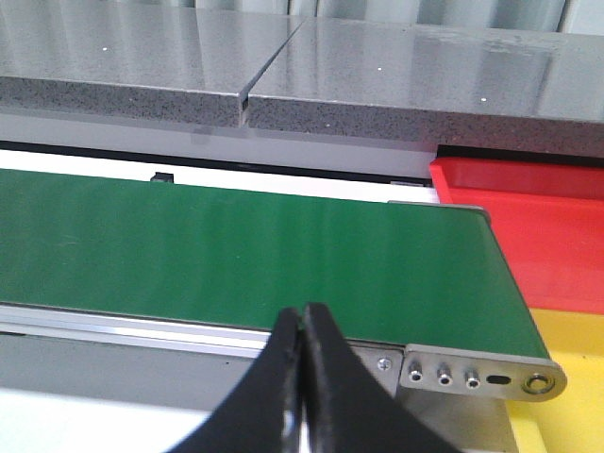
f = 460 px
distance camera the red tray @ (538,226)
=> 0.479 m
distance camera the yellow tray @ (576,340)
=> 0.327 m
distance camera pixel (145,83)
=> 0.524 m
